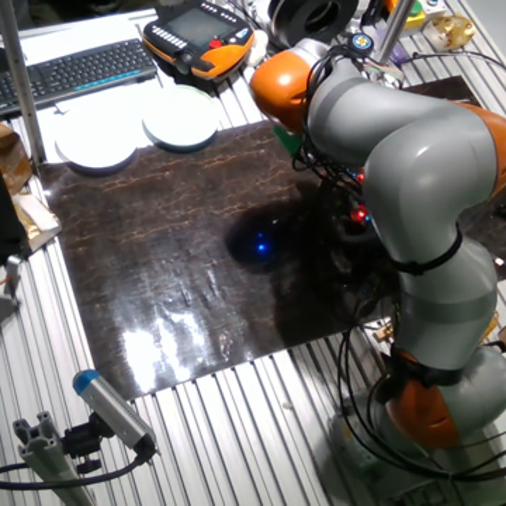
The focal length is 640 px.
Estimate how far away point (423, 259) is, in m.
0.859
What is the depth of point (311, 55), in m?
1.133
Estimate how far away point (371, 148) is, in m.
0.958
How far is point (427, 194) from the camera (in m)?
0.806
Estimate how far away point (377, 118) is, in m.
0.939
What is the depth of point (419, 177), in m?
0.800
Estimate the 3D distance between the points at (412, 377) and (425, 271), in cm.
17.4
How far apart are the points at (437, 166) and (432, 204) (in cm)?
4.8
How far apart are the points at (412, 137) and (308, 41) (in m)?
0.406
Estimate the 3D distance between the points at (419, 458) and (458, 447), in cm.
6.2
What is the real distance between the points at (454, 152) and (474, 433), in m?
0.438
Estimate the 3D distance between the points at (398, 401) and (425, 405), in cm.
4.1
